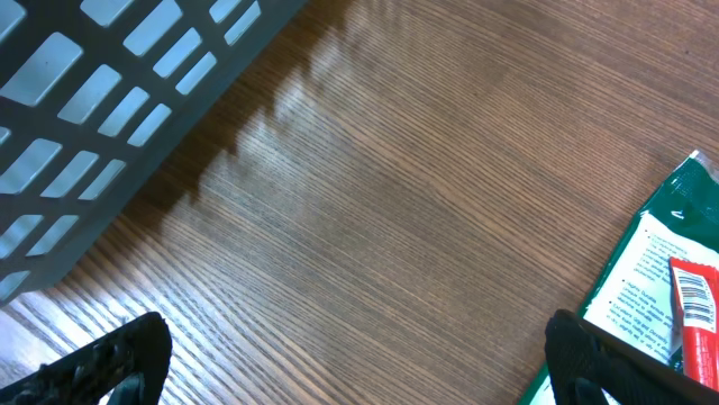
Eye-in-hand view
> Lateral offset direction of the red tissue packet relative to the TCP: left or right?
The red tissue packet? right.
